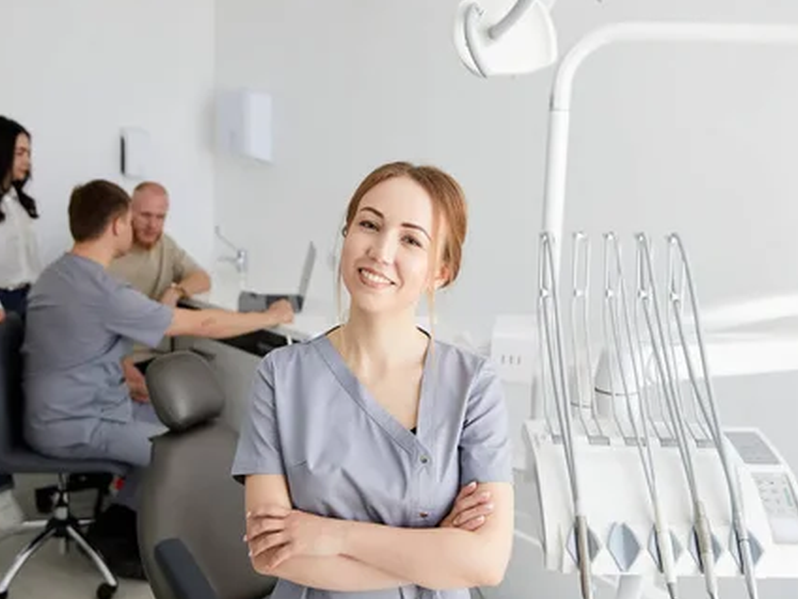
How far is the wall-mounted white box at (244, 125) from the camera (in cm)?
407.4
